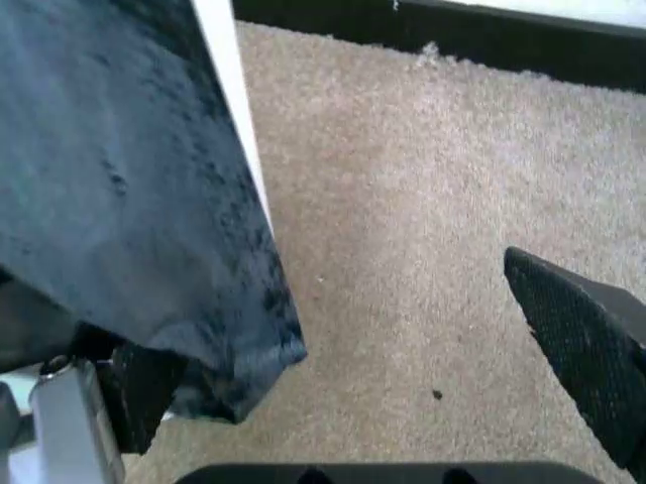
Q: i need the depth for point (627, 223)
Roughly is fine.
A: Approximately 30 centimetres
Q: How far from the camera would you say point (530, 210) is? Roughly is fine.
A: Approximately 31 centimetres
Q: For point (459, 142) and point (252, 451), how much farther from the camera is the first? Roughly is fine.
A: Approximately 10 centimetres
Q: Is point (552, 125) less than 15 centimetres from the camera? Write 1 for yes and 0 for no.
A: 0
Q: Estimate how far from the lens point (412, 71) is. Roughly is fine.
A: Approximately 40 centimetres
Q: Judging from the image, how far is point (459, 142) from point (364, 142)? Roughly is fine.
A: Approximately 10 centimetres
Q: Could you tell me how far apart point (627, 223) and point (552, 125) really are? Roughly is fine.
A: Approximately 10 centimetres
